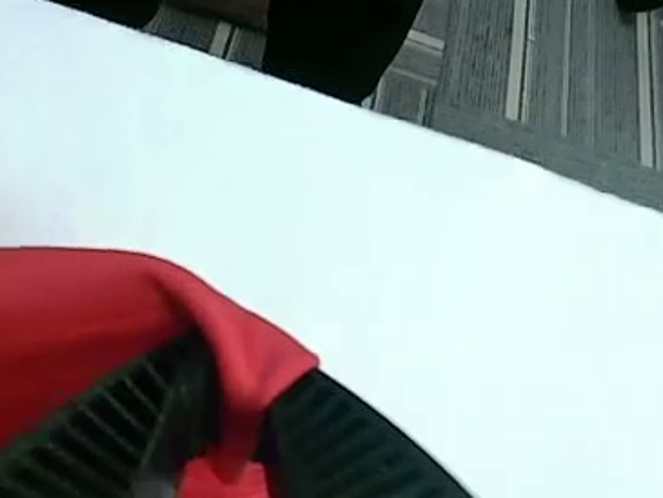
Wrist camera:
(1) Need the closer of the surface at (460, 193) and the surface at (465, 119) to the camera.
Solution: surface at (460, 193)
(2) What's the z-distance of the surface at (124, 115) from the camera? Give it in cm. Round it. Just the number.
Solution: 27
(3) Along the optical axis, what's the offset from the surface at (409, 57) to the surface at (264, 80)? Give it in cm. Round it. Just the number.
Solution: -94
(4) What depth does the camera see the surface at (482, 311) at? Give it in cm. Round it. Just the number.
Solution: 27
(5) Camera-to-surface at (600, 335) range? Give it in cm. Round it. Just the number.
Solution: 28
